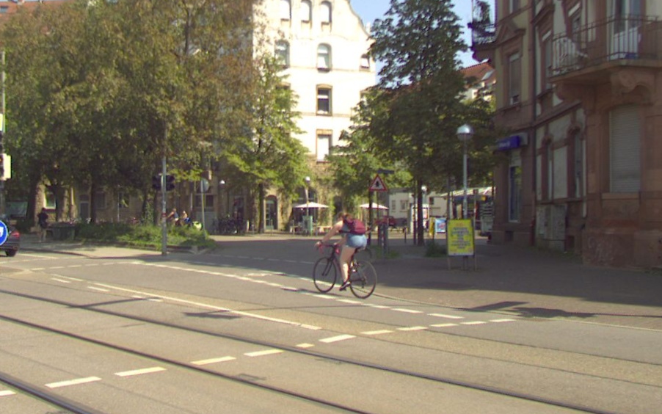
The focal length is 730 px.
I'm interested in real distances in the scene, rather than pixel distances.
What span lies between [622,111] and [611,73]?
3.95 feet

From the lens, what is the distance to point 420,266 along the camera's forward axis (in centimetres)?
2127

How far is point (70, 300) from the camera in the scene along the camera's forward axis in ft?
39.4

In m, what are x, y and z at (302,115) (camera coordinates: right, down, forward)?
(-2.38, -6.83, 56.73)

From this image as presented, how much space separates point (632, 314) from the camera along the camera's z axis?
40.4 feet

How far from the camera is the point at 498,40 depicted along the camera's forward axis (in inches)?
1235

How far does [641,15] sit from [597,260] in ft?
18.7

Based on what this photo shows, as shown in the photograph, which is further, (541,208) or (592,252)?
(541,208)

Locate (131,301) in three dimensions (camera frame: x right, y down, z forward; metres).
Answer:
(-3.32, 1.53, 11.84)

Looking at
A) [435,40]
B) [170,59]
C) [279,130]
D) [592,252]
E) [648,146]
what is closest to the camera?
[648,146]

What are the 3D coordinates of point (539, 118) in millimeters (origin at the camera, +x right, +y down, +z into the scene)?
(7494, -3185, 28832)

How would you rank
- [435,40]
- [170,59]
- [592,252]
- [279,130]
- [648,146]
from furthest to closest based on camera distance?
1. [279,130]
2. [435,40]
3. [170,59]
4. [592,252]
5. [648,146]

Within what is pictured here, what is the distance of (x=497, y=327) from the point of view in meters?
10.6

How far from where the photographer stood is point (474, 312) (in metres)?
12.7

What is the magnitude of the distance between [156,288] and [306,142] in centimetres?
4319

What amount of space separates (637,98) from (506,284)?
218 inches

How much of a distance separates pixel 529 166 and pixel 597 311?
690 inches

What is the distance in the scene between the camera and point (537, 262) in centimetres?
2240

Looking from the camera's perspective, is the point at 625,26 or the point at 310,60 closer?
the point at 625,26

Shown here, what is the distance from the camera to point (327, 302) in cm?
1318

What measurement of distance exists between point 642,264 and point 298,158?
30.8 metres

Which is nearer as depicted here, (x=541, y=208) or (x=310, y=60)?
(x=541, y=208)

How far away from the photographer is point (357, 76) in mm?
59055
